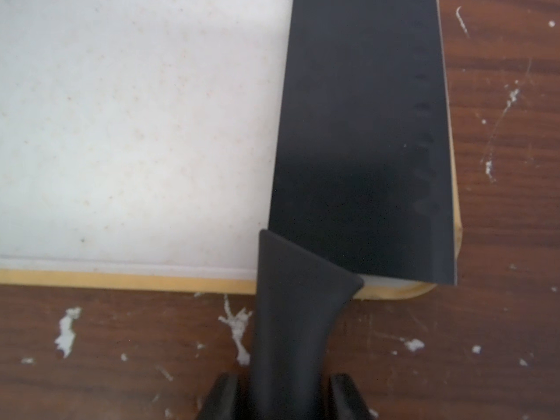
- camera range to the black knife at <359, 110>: 11.6 centimetres
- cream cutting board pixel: <68, 110>
